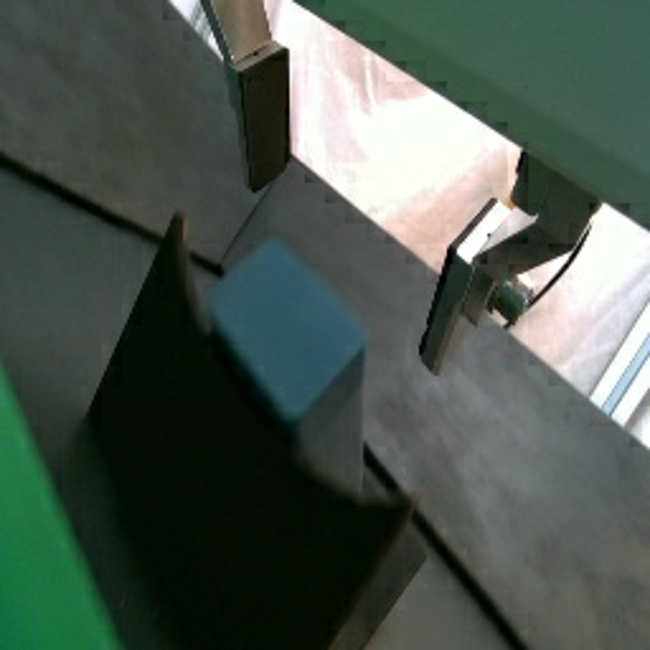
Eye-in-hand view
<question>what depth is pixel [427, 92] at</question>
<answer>It's about 64.5 centimetres away.</answer>
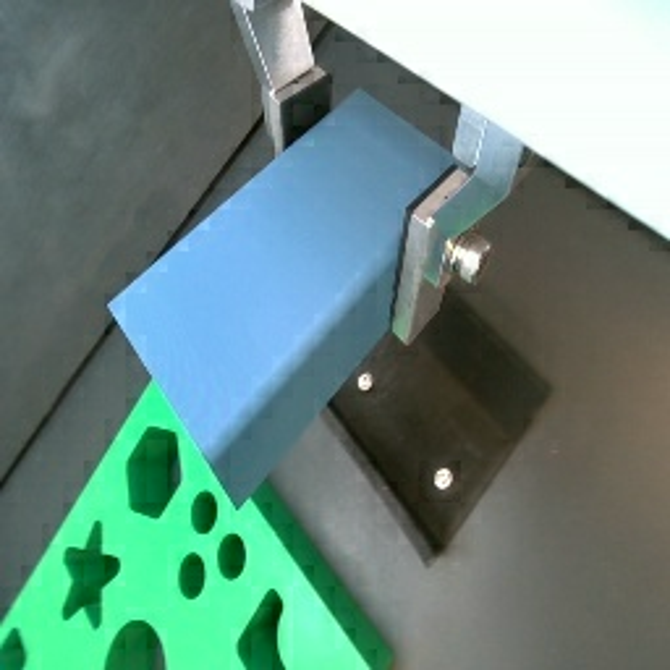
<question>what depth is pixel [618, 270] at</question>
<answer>It's about 27.8 centimetres away.</answer>
